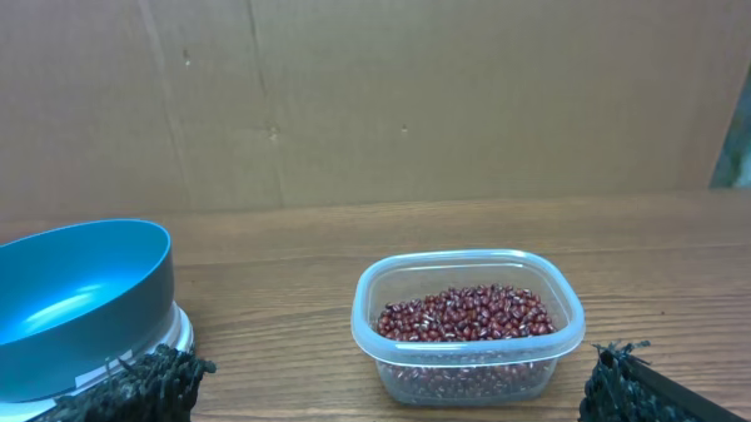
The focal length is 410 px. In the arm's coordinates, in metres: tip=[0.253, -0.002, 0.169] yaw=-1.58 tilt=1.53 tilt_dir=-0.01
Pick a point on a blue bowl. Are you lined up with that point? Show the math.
Blue bowl: pixel (84, 271)
Spot straight below the gripper: below the image
Error right in the image ≈ -0.292 m
Error up in the image ≈ 0.236 m
Image right, in the arm's axes = (cos(yaw), sin(yaw)) = (cos(-1.58), sin(-1.58)) = (-0.009, -1.000)
Image up, in the arm's axes = (-sin(yaw), cos(yaw)) = (1.000, -0.009)
Move = error right × image right + error up × image up = -0.292 × (-0.009, -1.000) + 0.236 × (1.000, -0.009) = (0.239, 0.290) m
Target = tip + move = (0.253, -0.002) + (0.239, 0.290) = (0.492, 0.288) m
Distance to move = √(0.239² + 0.290²) = 0.376 m
Lined up (within 0.02 m)? 0.376 ≥ 0.02, so no
